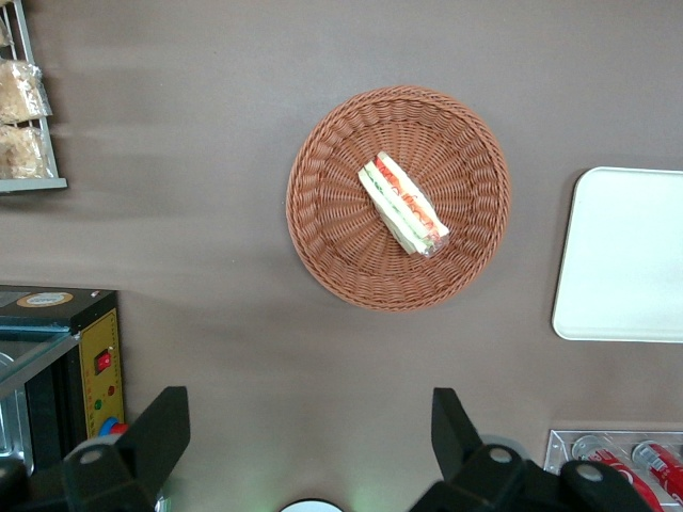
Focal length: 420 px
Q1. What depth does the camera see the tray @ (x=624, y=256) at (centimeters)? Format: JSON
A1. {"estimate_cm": 62.5}

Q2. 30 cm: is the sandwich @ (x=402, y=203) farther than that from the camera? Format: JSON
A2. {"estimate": true}

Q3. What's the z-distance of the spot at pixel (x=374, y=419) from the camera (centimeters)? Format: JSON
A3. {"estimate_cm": 67.4}

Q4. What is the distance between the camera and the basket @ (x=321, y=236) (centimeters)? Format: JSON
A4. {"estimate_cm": 58.3}

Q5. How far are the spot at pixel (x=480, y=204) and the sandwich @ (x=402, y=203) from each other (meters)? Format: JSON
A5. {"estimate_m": 0.140}

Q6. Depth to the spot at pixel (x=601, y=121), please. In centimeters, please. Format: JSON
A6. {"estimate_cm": 58.0}

